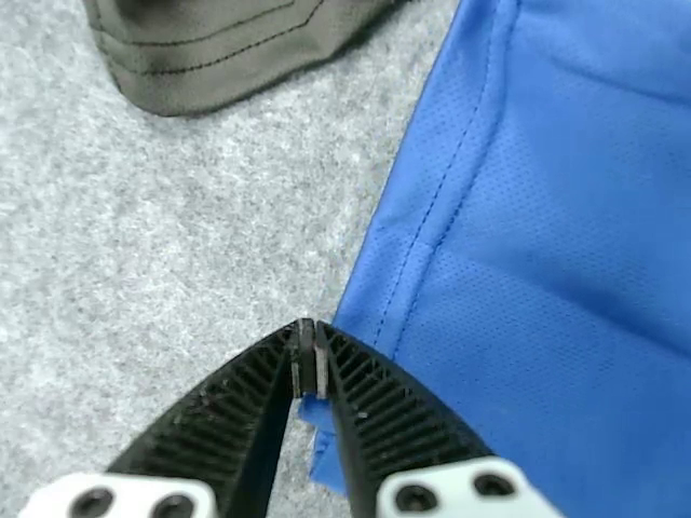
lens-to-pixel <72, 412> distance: 139 mm.
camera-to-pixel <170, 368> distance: 137 mm.
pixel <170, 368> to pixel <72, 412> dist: 31 mm.
